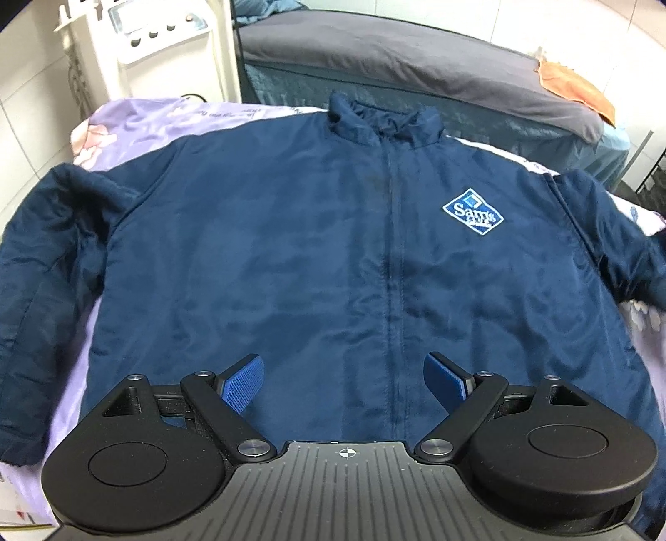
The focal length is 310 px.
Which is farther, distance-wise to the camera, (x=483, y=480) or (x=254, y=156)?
(x=254, y=156)

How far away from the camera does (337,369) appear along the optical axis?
0.217 meters

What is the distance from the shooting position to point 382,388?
8.35 inches

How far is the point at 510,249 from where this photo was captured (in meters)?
0.262

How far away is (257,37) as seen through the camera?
2.499 feet

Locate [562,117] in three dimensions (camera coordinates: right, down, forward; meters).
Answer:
(0.541, -0.411, 0.540)

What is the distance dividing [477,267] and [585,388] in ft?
0.502

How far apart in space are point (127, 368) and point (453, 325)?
0.864 feet

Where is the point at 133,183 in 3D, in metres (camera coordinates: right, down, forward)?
(-0.213, -0.101, 0.246)

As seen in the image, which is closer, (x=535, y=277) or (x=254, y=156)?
(x=535, y=277)

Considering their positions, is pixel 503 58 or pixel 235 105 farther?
pixel 503 58

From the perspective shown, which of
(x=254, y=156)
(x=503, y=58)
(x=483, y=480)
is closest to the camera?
(x=483, y=480)

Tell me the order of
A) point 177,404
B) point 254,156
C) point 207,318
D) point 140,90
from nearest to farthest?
point 177,404 → point 207,318 → point 254,156 → point 140,90

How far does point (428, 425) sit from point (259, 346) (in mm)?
135

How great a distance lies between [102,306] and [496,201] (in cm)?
39.7

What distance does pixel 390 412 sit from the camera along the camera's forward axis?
0.662 ft

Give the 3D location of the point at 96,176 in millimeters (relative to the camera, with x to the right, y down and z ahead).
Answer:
(-241, -105, 214)

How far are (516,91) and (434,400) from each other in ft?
2.540

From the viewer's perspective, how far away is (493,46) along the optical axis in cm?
82.6

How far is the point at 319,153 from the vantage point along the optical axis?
0.328m

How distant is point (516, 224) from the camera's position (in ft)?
0.900

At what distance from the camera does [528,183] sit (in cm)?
30.4

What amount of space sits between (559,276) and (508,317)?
0.274ft
